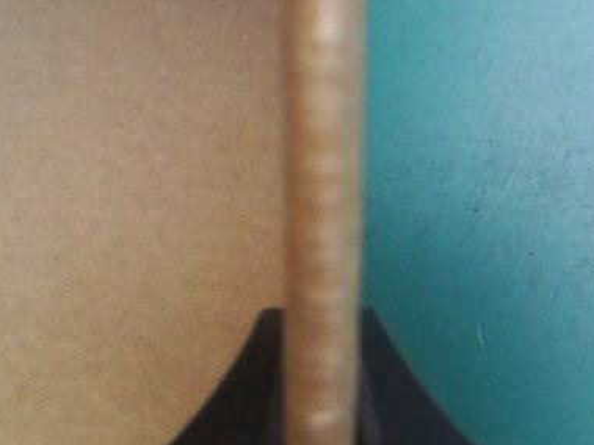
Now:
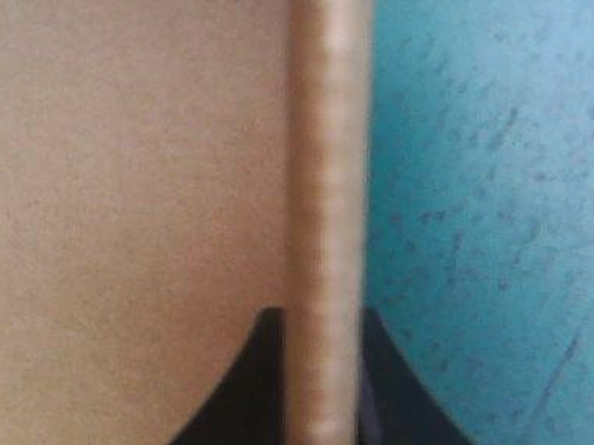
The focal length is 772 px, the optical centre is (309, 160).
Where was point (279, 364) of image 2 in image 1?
on the gripper
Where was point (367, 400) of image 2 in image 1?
on the gripper
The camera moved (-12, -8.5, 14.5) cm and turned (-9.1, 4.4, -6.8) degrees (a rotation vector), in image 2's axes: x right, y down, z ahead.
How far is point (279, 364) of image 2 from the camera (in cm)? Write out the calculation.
Same point in image 1: it moves with the camera, so can't triangulate
Estimated depth ≈ 9.9 cm
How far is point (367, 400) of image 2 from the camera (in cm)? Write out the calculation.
Same point in image 1: it moves with the camera, so can't triangulate
Estimated depth ≈ 9.0 cm
